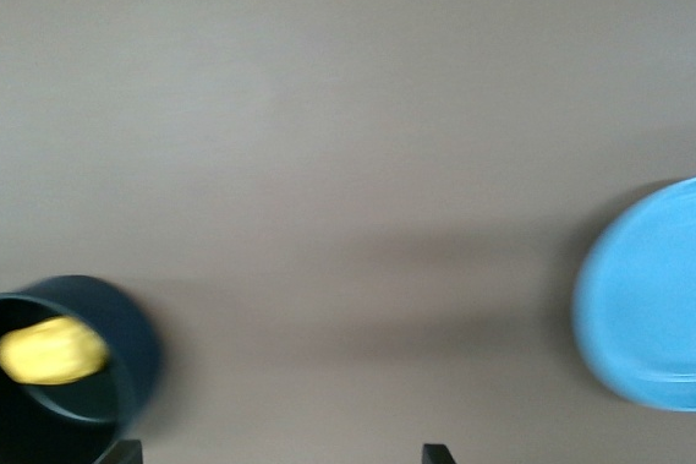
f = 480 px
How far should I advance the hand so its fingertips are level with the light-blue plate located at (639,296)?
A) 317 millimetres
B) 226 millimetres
B)
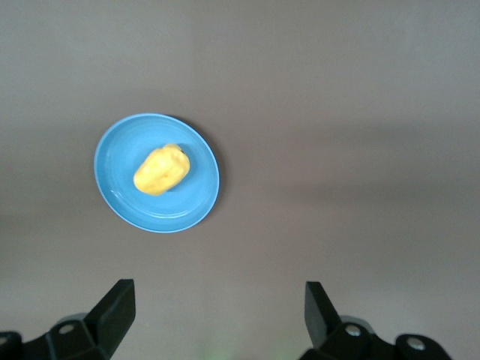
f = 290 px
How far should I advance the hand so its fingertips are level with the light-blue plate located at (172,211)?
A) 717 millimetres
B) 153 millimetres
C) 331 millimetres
C)
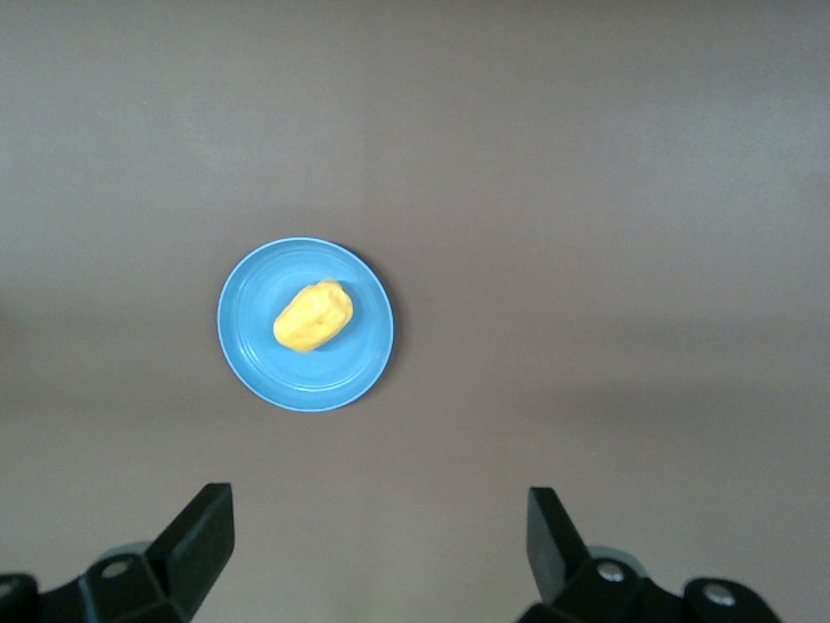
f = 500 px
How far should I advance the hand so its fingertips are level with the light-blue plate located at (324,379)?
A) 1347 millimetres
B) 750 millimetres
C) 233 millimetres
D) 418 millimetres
D)
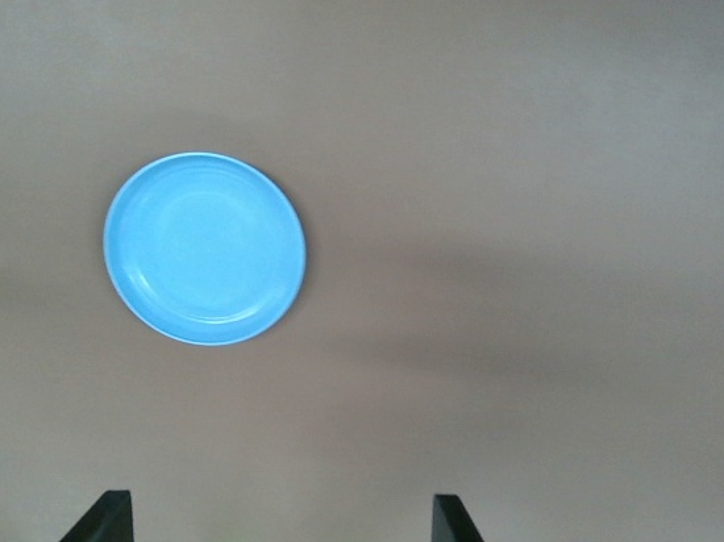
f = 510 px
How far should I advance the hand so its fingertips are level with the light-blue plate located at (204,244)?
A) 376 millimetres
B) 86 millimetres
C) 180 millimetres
A)
